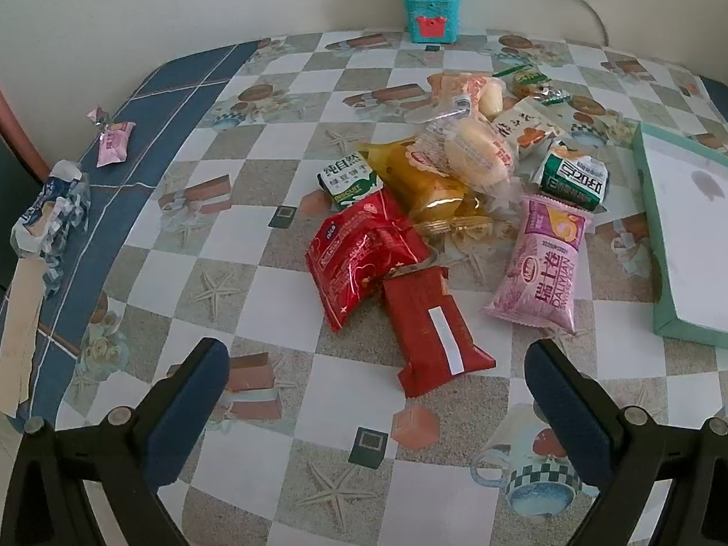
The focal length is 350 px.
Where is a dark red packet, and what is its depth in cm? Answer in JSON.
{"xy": [433, 334], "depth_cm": 20.4}
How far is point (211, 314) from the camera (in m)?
0.257
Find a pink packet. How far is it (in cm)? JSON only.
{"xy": [544, 268], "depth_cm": 20.8}
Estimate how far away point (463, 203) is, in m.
0.257
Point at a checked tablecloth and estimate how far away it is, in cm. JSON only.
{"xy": [238, 260], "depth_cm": 28.3}
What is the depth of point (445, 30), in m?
0.436
